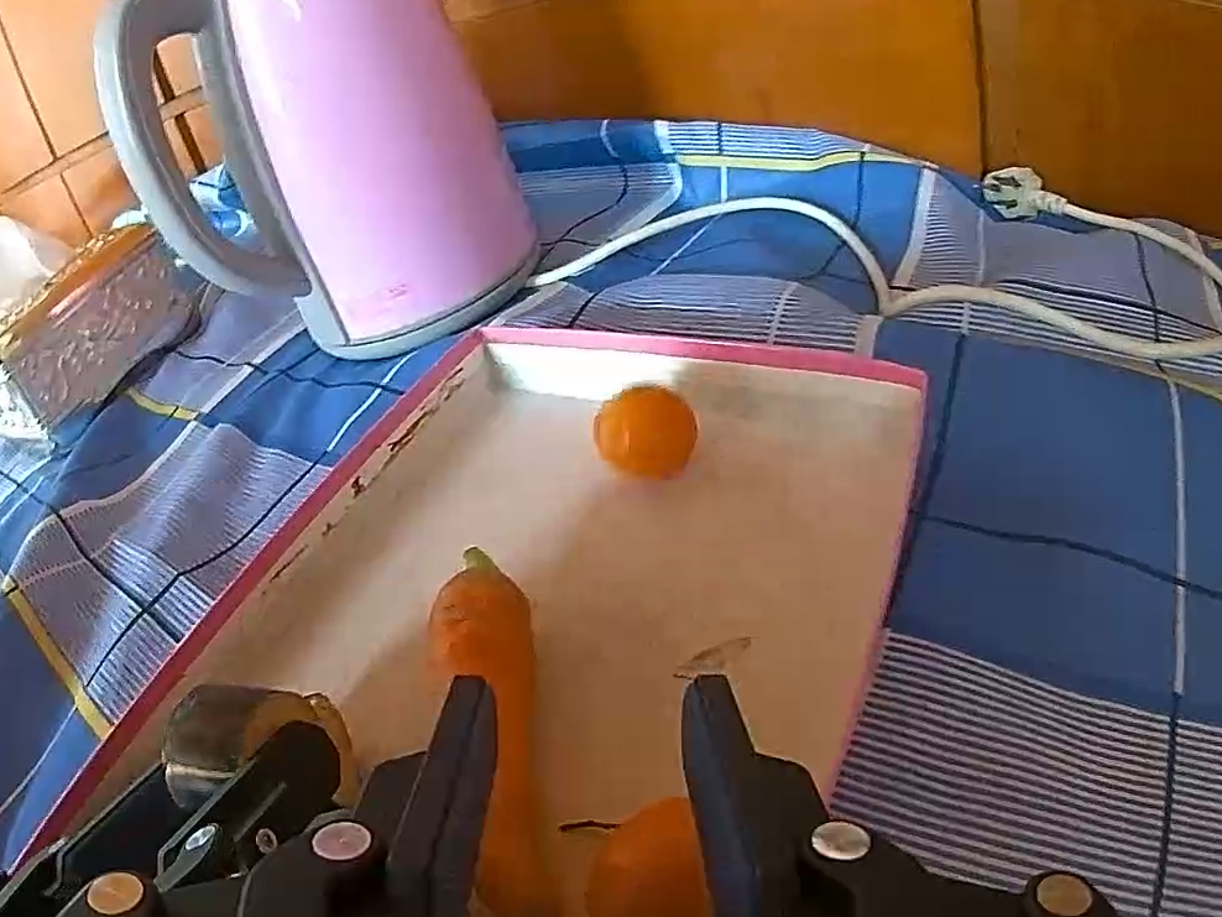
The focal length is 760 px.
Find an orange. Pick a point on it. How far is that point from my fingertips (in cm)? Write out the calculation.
Where the fingertips would meet: pixel (592, 700), depth ≈ 12.9 cm
Orange: pixel (647, 430), depth ≈ 25.7 cm
Forward = object depth − fingertip depth = 25.7 − 12.9 = 12.8 cm
Right of the fingertips ≈ 2.0 cm
Down from the fingertips ≈ -5.7 cm
Straight-line distance = √(forward² + right² + down²) = √(12.8² + 2.0² + (-5.7)²) = 14.2 cm
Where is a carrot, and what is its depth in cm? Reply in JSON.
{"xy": [481, 620], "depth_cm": 19.6}
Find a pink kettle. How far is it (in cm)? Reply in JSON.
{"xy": [365, 156], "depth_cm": 31.9}
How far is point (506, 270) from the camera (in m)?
0.382
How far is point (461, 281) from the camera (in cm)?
36.8
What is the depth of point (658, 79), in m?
0.441
